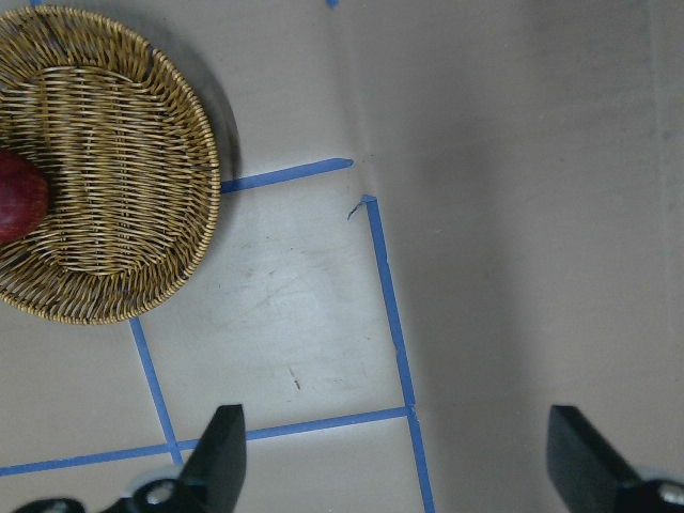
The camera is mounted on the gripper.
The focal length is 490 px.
**What is the true 3D distance from the spot at pixel 518,141 to the basket at pixel 108,161? Reply in plain English.**
The real-world distance between the spot at pixel 518,141 and the basket at pixel 108,161 is approximately 0.340 metres.

**what is distance of the basket at pixel 108,161 to the camera
Reply in plain English.**
From where the picture was taken, the basket at pixel 108,161 is about 0.414 metres away.

**Is the spot at pixel 605,201 more distant from the camera than 0.75 metres?**
No

**Could you estimate how far the spot at pixel 28,440 is from the camera? Reply in plain English.**
Along the camera's viewing axis, the spot at pixel 28,440 is 0.484 metres out.

**Can you tell if the spot at pixel 261,235 is more than 0.65 metres away from the camera?**
No

